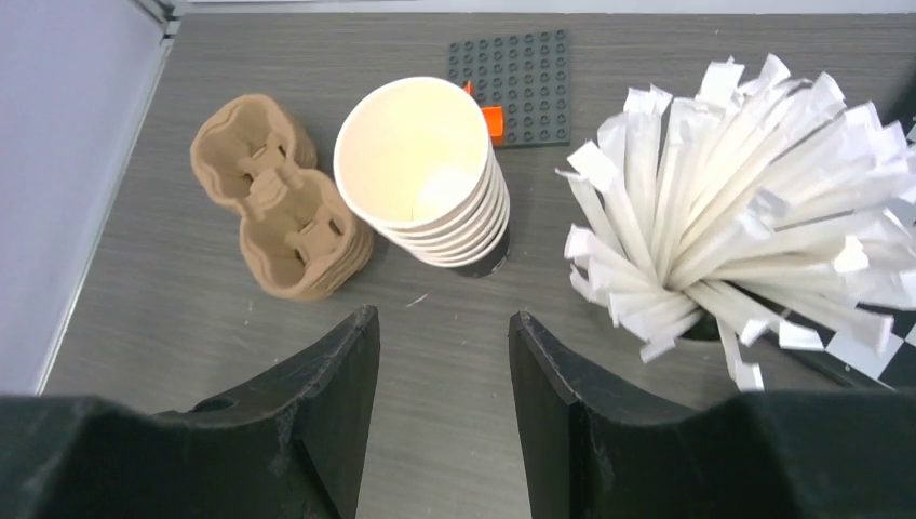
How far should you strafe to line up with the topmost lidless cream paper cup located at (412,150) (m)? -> From here, 0.022 m to the left.
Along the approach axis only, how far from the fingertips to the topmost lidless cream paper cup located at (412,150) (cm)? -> The topmost lidless cream paper cup located at (412,150) is 16.6 cm ahead.
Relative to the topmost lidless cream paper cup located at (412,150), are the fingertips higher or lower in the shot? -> In the shot, the fingertips appear lower than the topmost lidless cream paper cup located at (412,150).
